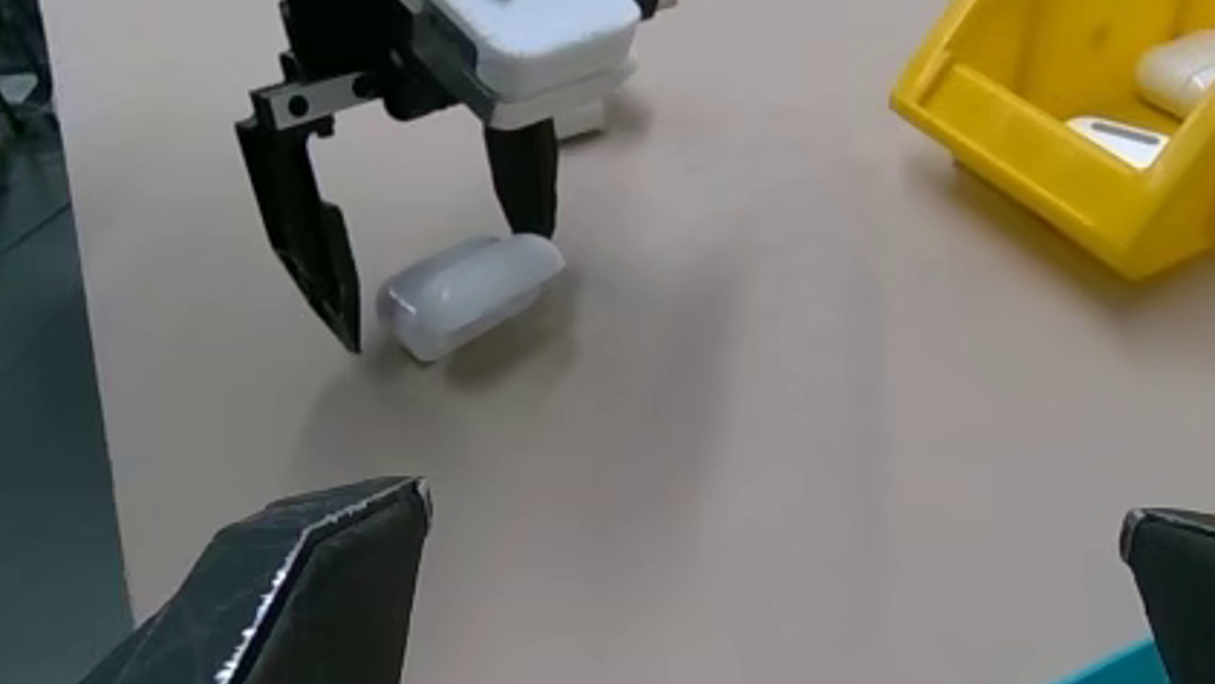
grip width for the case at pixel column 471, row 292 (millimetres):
29
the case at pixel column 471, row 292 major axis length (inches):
2.4
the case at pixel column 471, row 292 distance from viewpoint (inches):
14.4
